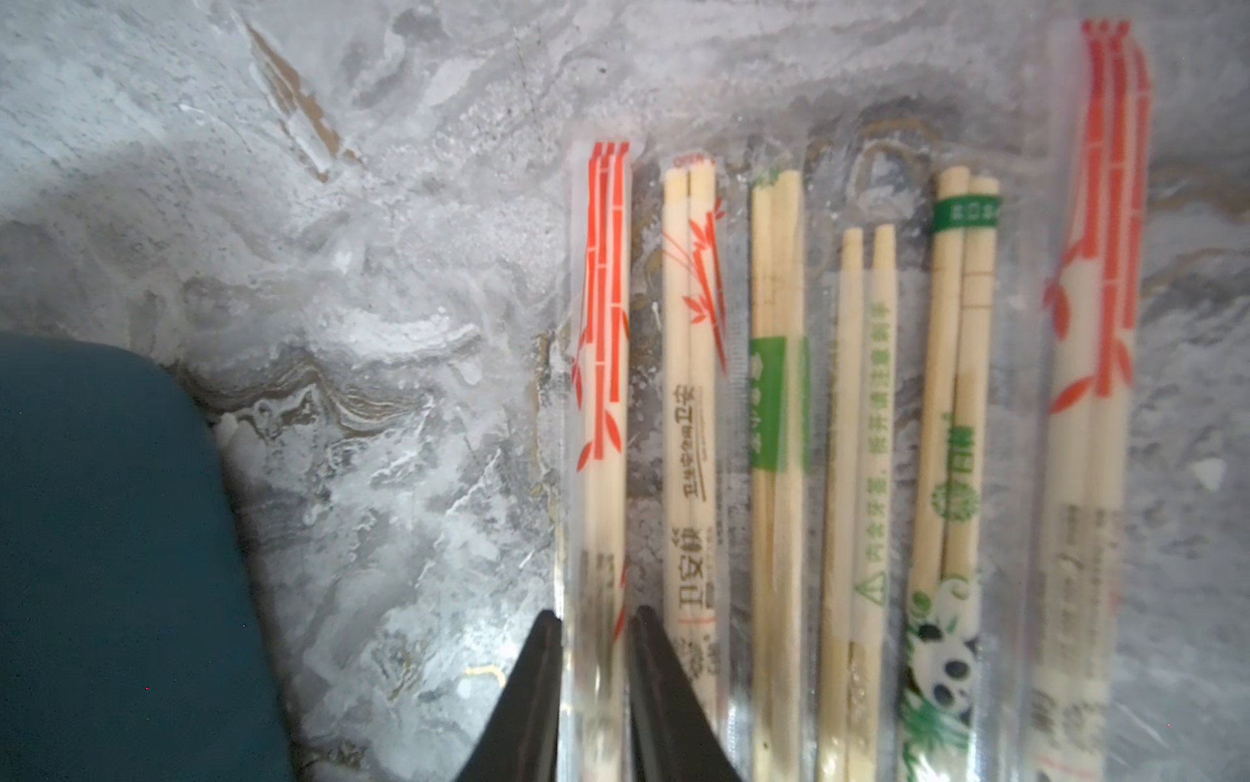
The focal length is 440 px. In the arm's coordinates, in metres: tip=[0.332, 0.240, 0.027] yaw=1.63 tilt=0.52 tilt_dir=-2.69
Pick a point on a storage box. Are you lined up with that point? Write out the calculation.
Storage box: pixel (101, 541)
Going straight down, the gripper lands at: (613, 611)
Gap right in the image ~ -0.110 m
Gap up in the image ~ 0.017 m
Image right, in the arm's axes = (cos(yaw), sin(yaw)) = (cos(1.63), sin(1.63)) = (-0.059, 0.998)
Image up, in the arm's axes = (-sin(yaw), cos(yaw)) = (-0.998, -0.059)
Move = gap right * image right + gap up * image up = -0.110 * (-0.059, 0.998) + 0.017 * (-0.998, -0.059) = (-0.010, -0.111) m
Target = tip + move = (0.332, 0.240) + (-0.010, -0.111) = (0.322, 0.129) m
Length of the move = sqrt((-0.010)**2 + (-0.111)**2) = 0.111 m
Lined up (within 0.02 m)? 0.111 >= 0.02, so no
